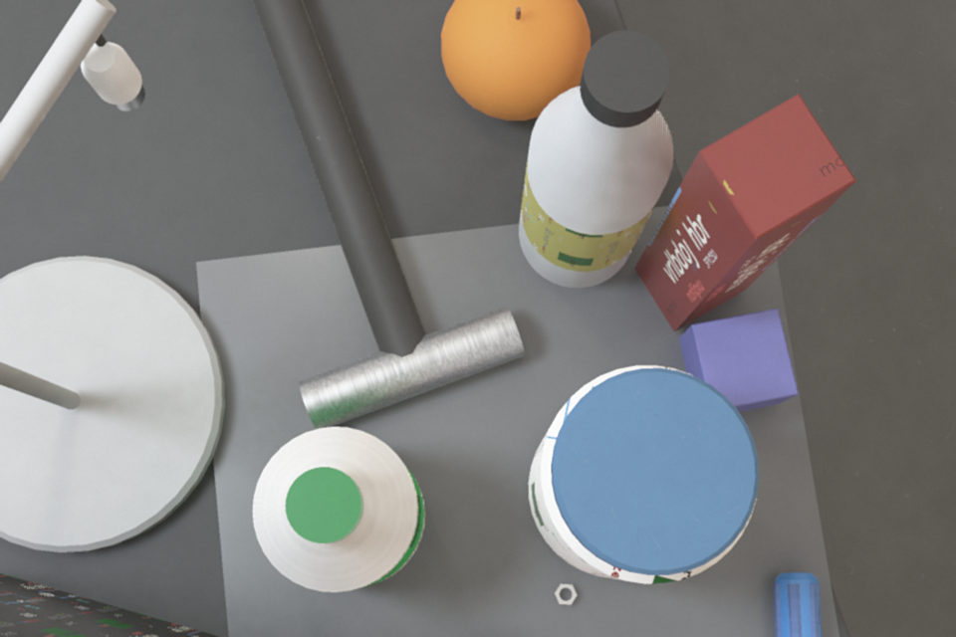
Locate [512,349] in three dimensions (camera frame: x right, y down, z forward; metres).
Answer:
(0.017, 0.015, 0.653)

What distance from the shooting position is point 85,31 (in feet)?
1.352

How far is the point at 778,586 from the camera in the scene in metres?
0.641

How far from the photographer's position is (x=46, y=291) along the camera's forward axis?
2.186 feet

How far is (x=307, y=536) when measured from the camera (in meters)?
0.519

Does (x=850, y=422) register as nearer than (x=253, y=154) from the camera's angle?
No

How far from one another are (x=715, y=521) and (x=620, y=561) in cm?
4.0

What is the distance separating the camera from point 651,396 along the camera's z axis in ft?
1.697

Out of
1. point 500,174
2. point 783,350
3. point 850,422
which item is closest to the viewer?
point 783,350

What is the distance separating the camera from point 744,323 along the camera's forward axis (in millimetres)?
635

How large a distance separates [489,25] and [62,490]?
1.009 feet

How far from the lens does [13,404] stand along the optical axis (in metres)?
0.656

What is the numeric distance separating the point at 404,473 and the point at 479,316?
12.1 centimetres

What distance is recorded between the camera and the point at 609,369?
0.674m

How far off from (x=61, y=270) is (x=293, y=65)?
0.157 metres

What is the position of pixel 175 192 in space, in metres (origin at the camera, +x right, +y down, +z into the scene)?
(-0.158, -0.066, 0.691)

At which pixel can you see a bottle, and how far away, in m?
(338, 511), 0.521 m
